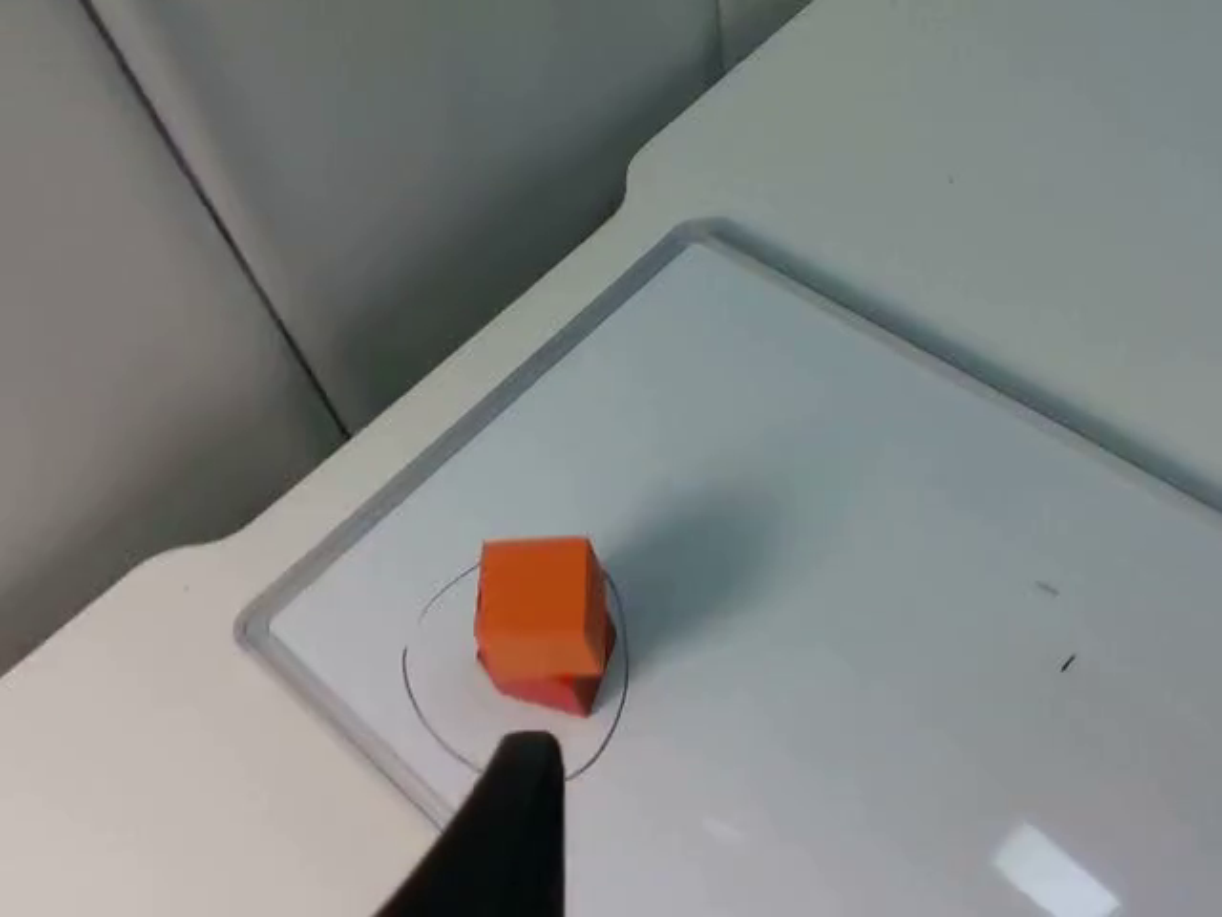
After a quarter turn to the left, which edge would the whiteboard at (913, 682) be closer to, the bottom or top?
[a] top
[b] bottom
a
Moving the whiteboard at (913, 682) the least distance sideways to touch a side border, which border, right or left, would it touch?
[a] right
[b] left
a
